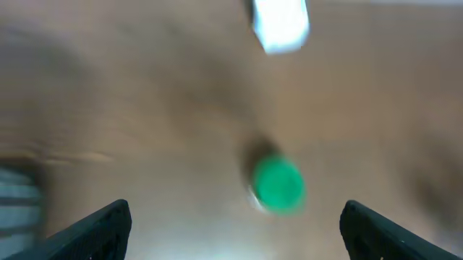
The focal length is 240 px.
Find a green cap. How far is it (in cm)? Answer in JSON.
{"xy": [278, 187], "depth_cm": 32.4}
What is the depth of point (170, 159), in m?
0.395
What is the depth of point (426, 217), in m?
0.436
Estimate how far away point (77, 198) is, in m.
0.354
